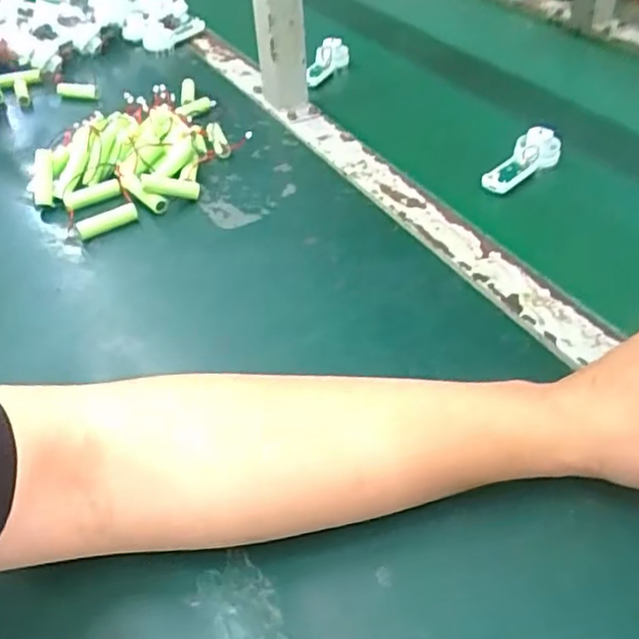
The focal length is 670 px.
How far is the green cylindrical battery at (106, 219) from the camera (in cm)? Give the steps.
Opposite edges: (76, 232), (137, 209)
True size ≈ 5.3 cm
Apparent size = √((137 - 76)² + (232 - 209)²) = 65 px
Distance from the camera = focal length · true size / apparent size = 670 · 5.3 / 65 = 54.6 cm
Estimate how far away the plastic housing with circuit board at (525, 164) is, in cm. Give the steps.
Opposite edges: (485, 190), (554, 131)
True size ≈ 8.3 cm
Apparent size = √((554 - 485)² + (190 - 131)²) = 91 px
Distance from the camera = focal length · true size / apparent size = 670 · 8.3 / 91 = 61.1 cm
